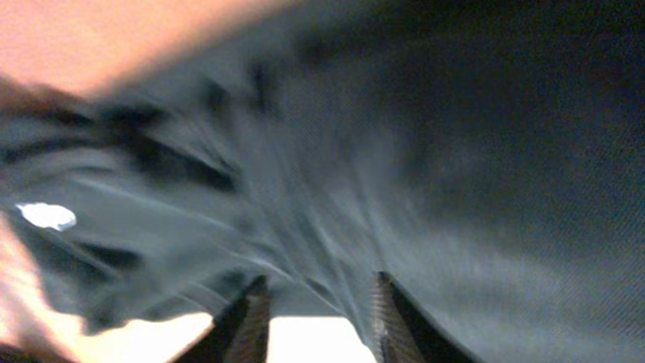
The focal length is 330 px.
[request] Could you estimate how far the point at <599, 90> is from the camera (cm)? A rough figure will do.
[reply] 11 centimeters
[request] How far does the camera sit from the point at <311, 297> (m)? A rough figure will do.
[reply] 0.19 meters
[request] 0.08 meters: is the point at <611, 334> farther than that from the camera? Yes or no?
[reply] yes
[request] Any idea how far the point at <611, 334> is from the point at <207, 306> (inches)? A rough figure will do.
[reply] 9 inches
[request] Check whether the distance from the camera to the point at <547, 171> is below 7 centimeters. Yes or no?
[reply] no
